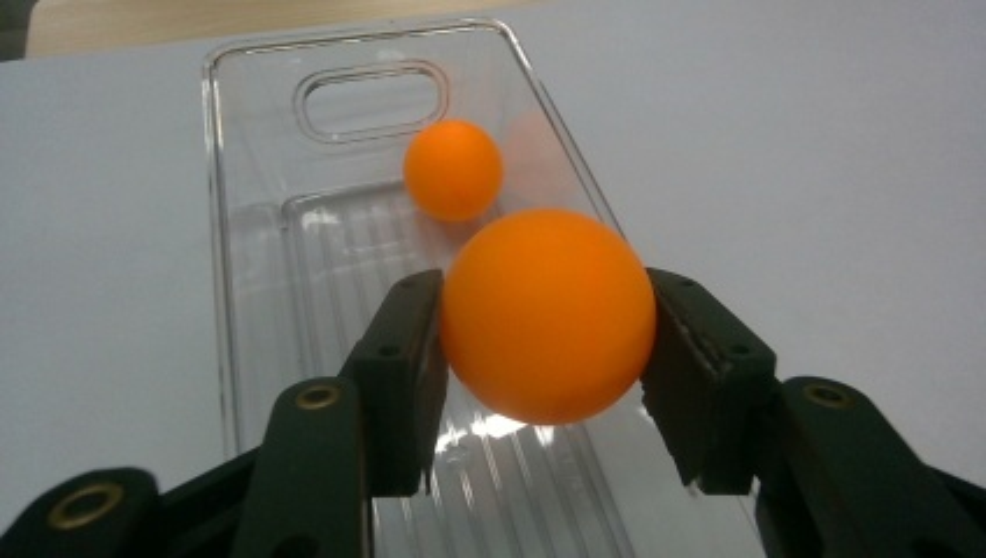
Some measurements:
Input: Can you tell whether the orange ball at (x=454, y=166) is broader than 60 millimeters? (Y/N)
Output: N
